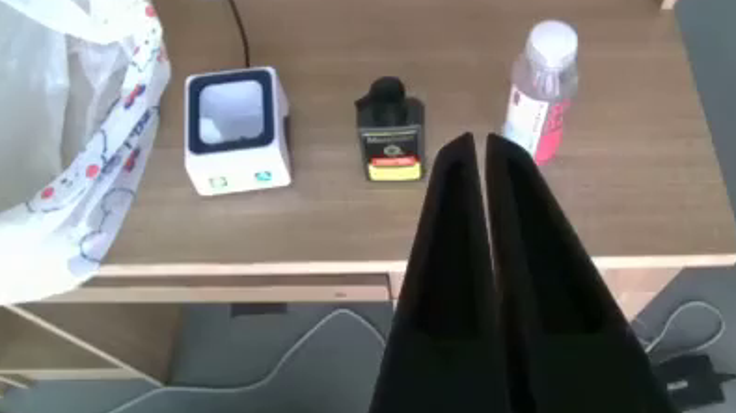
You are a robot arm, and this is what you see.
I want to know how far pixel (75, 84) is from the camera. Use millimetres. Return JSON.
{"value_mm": 709}
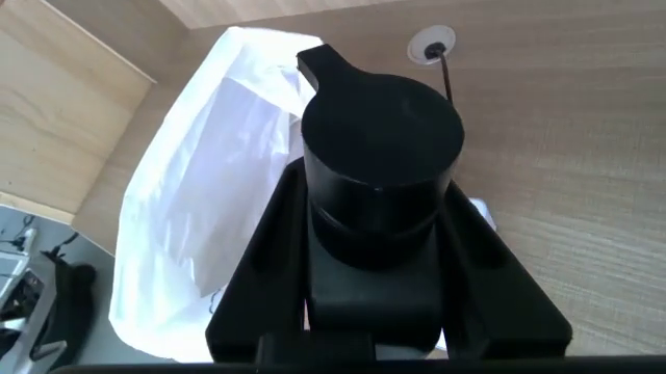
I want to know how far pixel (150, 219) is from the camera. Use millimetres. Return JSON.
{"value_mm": 383}
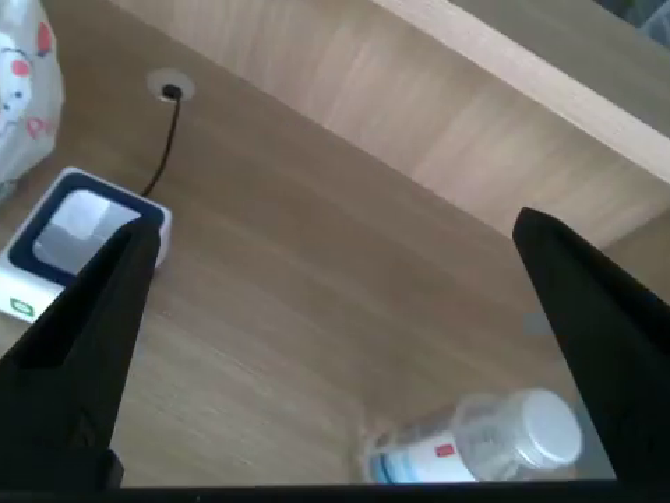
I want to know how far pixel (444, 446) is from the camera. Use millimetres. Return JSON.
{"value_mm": 279}
